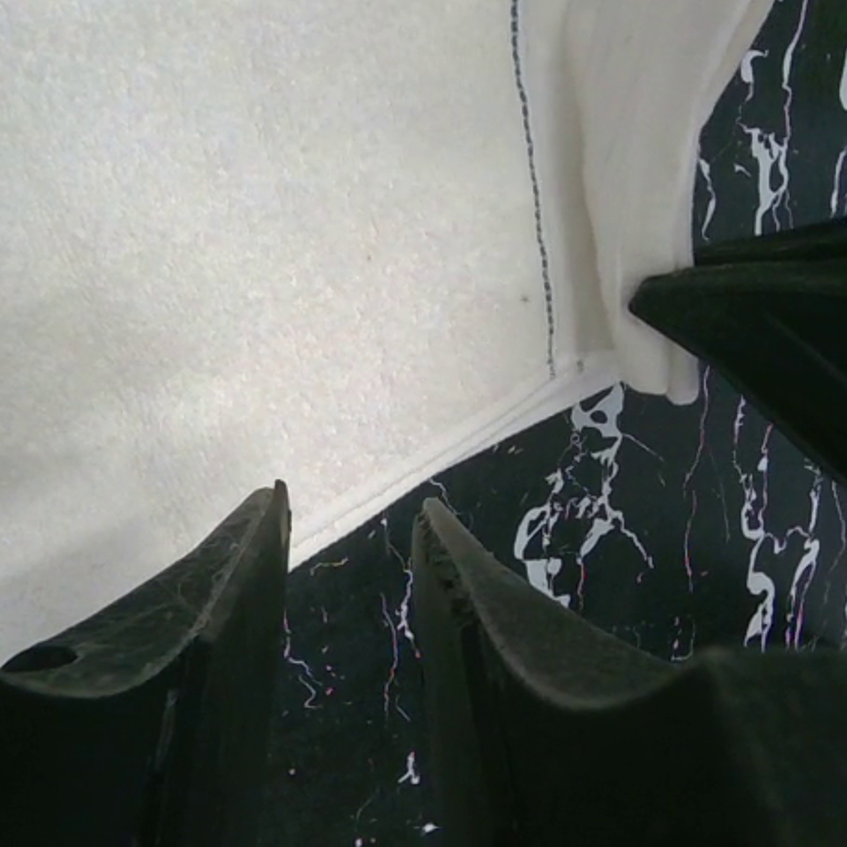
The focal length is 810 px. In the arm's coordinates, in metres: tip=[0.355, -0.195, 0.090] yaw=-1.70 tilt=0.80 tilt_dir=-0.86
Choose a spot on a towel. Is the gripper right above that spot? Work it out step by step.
Towel: at (90, 238)
Where the gripper would land: (209, 422)
Gap right in the picture ≈ -0.024 m
Gap up in the picture ≈ 0.046 m
Picture right, in the arm's axes = (cos(yaw), sin(yaw)) = (cos(-1.70), sin(-1.70)) = (-0.129, -0.992)
Picture up, in the arm's axes = (-sin(yaw), cos(yaw)) = (0.992, -0.129)
Move = gap right × picture right + gap up × picture up = -0.024 × (-0.129, -0.992) + 0.046 × (0.992, -0.129) = (0.049, 0.018) m
Target = tip + move = (0.355, -0.195) + (0.049, 0.018) = (0.404, -0.177) m
Distance to move = √(0.049² + 0.018²) = 0.052 m
Lined up (within 0.02 m)? 0.052 ≥ 0.02, so no
